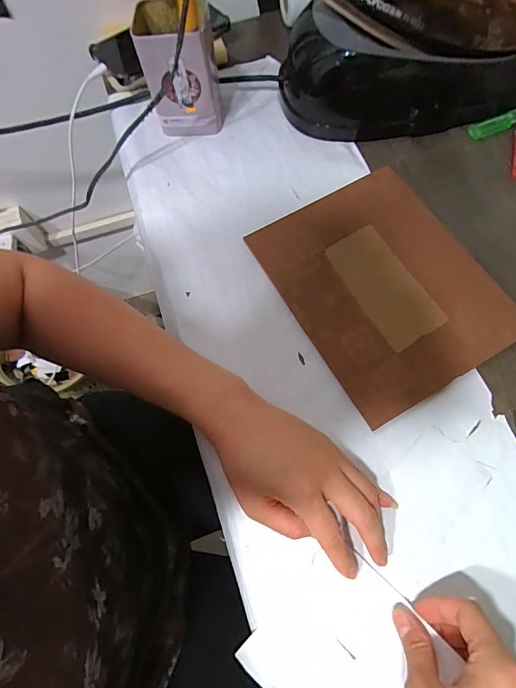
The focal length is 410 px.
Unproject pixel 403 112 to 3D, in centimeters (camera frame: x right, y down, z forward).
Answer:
(16.2, -25.7, 45.0)

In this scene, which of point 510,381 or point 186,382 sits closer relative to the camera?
point 186,382

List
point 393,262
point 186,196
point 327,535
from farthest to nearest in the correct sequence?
1. point 186,196
2. point 393,262
3. point 327,535

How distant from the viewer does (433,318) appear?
38.6 cm

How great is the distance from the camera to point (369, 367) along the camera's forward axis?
0.370 metres

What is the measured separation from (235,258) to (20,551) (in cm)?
30.2

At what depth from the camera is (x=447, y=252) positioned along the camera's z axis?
414 millimetres

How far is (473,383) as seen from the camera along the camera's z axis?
0.360 meters

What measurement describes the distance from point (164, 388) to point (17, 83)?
52.0 centimetres

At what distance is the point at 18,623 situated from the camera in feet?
0.725

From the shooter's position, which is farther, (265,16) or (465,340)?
(265,16)

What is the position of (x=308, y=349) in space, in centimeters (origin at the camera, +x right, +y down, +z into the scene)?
(4.8, 0.6, 38.9)

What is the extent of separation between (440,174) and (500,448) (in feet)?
0.982

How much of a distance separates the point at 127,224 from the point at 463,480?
77.8 cm

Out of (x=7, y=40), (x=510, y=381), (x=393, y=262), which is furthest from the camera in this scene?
(x=7, y=40)

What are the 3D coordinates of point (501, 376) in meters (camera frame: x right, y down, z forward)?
(0.220, 0.029, 0.362)

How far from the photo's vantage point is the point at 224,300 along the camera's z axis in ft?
1.358

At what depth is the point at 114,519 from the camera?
0.362 meters

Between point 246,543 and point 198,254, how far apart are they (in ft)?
0.911

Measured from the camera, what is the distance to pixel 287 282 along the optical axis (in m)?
0.414

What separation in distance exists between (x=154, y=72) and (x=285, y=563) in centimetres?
51.5

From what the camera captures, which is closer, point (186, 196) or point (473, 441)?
point (473, 441)

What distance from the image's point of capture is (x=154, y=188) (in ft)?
1.530
